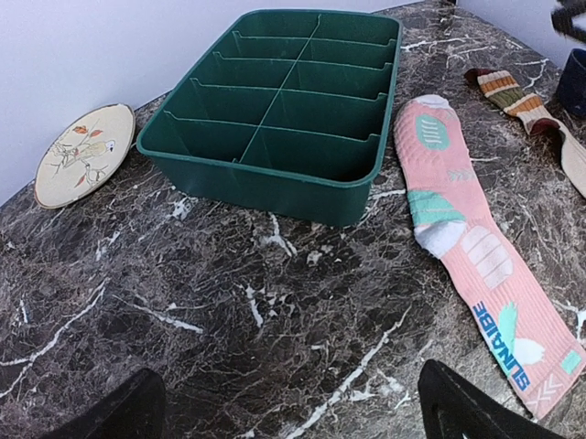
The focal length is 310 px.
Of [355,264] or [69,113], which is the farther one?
[69,113]

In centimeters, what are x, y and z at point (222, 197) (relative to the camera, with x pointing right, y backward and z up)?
(-6.4, -31.7, 2.4)

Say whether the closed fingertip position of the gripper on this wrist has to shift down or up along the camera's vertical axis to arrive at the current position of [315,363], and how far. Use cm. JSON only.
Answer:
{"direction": "down", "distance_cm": 6.4}

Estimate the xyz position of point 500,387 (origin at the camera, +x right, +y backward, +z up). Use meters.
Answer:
(0.185, -0.199, -0.143)

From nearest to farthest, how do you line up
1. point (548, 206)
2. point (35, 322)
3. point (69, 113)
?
point (548, 206) < point (35, 322) < point (69, 113)

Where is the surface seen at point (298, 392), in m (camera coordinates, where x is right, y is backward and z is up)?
(0.011, -0.230, -0.140)

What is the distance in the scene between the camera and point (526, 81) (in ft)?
1.237

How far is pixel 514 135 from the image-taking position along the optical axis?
0.326m

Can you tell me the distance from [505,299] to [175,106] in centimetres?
39.1

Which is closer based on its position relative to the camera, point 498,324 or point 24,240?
point 498,324

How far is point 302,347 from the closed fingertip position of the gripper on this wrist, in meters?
0.166

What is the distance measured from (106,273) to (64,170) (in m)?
0.220

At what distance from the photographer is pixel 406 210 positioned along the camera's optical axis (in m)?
0.298

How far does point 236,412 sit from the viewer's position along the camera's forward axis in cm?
22.7

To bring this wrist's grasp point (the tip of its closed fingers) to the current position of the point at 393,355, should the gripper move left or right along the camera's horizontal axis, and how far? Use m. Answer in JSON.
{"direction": "right", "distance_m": 0.087}

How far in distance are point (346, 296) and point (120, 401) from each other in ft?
0.730

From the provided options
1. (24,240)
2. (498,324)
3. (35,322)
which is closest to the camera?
(498,324)

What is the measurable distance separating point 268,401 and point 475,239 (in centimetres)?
23.5

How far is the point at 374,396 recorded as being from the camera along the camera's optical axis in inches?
8.64

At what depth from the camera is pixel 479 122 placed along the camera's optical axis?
0.344m

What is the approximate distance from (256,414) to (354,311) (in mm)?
122

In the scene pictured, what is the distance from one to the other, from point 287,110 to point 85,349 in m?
0.342

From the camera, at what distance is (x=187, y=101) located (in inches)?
13.37

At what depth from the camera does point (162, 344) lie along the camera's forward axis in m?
0.266

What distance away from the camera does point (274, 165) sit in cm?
33.2

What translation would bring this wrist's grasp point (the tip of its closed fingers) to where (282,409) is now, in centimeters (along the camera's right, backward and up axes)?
(-0.5, -13.3, -10.0)

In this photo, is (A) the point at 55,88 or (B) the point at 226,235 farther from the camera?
(A) the point at 55,88
